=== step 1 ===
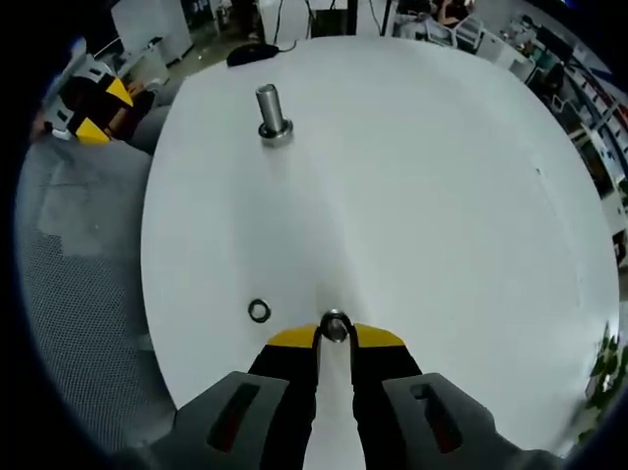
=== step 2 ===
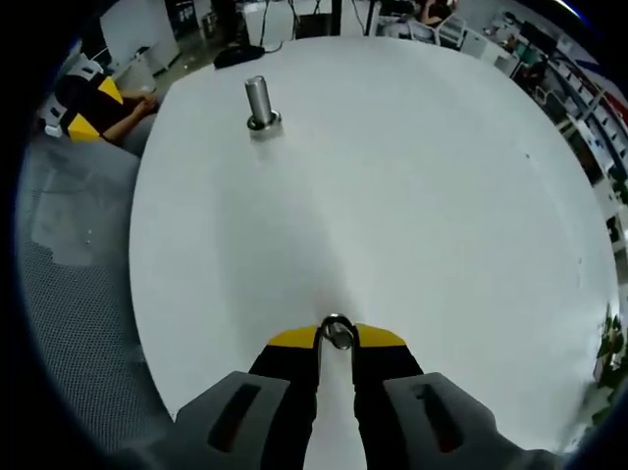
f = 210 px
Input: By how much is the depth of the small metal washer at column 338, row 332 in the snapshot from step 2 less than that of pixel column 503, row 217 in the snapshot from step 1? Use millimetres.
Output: 56
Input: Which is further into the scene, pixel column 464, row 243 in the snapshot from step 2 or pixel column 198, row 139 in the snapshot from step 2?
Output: pixel column 198, row 139 in the snapshot from step 2
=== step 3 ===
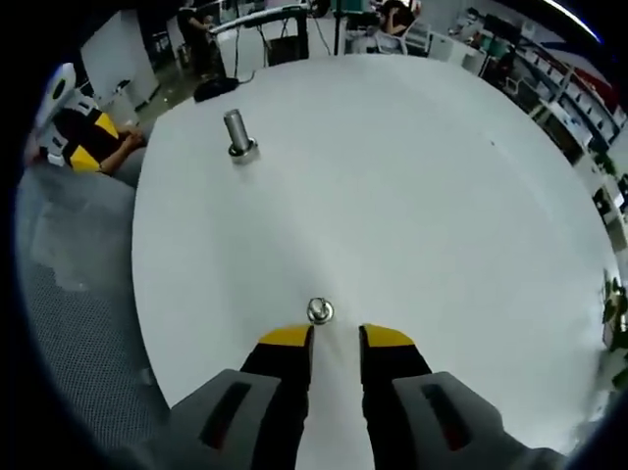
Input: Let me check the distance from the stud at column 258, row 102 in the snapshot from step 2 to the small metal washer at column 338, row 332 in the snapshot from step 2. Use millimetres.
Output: 200
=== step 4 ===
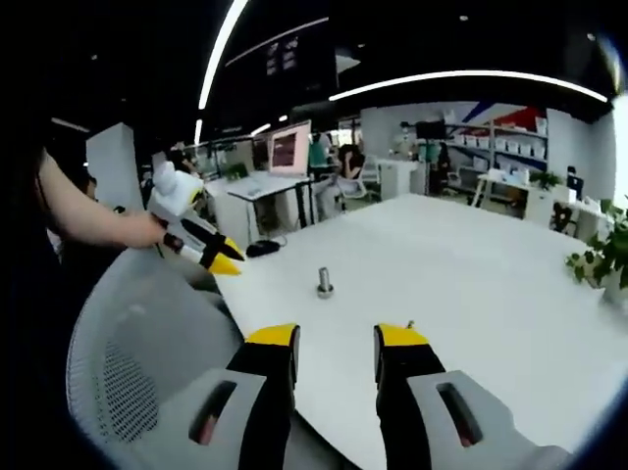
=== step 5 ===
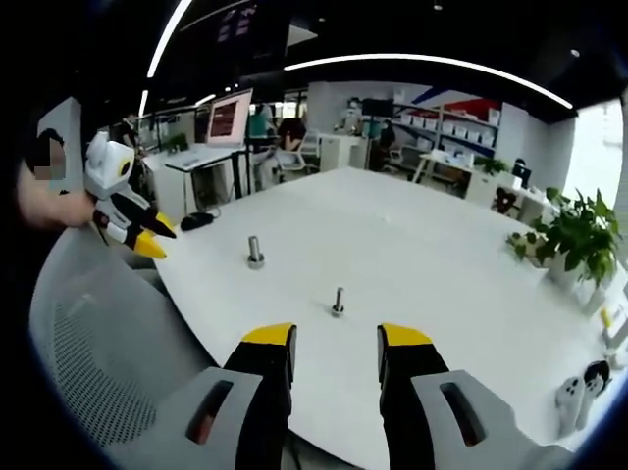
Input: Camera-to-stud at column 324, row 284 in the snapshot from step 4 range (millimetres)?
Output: 416
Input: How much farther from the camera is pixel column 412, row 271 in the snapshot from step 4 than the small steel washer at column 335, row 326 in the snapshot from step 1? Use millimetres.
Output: 361
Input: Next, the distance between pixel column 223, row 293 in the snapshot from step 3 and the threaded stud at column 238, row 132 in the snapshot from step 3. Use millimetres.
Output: 167
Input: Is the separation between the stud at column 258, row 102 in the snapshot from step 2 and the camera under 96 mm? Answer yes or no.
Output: No
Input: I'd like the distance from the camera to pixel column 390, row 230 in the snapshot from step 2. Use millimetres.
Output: 161
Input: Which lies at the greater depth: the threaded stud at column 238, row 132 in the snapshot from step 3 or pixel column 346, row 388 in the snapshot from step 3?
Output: threaded stud at column 238, row 132 in the snapshot from step 3
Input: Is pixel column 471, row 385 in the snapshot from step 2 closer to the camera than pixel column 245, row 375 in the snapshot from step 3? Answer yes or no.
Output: No
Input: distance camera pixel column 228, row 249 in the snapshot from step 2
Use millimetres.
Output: 153
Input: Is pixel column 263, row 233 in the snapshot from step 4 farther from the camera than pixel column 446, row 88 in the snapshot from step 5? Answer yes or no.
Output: No
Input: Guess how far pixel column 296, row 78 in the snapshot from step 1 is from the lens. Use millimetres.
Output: 251
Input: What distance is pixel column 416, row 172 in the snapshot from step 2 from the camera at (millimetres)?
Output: 182
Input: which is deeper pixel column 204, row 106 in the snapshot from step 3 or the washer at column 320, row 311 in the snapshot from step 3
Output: pixel column 204, row 106 in the snapshot from step 3
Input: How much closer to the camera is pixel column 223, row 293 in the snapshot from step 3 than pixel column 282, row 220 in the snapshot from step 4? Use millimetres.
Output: 2532
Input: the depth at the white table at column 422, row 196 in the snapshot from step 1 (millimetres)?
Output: 181
